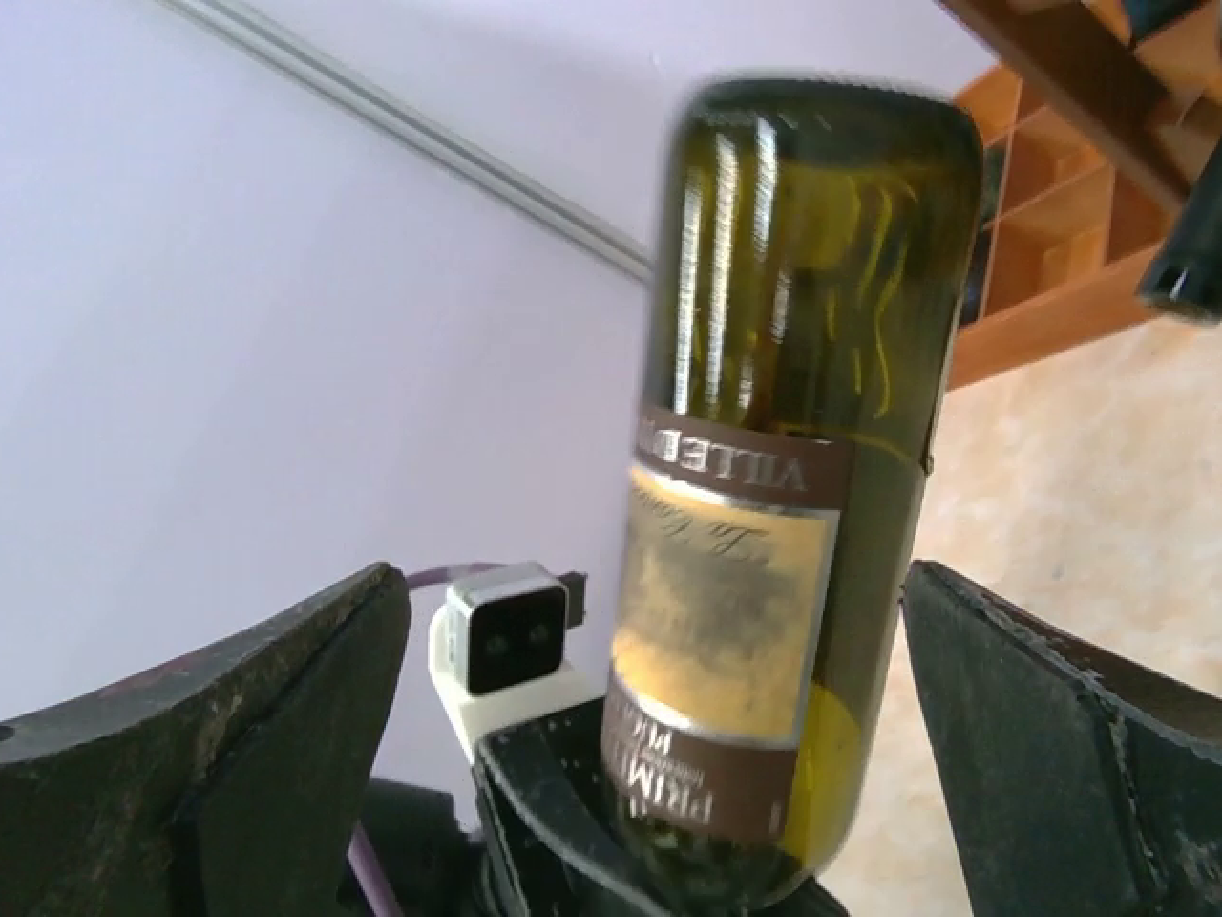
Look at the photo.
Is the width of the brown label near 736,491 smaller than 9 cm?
Yes.
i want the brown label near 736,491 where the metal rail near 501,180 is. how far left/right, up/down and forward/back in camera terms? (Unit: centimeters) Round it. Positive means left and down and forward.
(+21, -32, +74)
